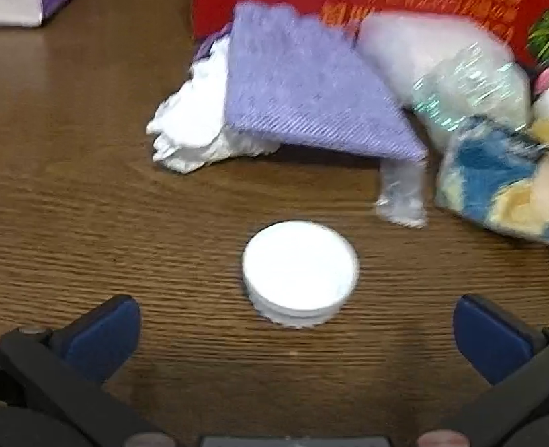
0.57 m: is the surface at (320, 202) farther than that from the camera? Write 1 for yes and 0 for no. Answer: 0
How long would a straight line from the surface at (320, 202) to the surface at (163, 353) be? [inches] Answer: 4.0 in
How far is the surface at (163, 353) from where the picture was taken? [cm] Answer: 17.1 cm
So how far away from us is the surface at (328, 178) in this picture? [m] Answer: 0.243 m
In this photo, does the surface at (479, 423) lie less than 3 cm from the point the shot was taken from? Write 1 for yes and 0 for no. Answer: 0
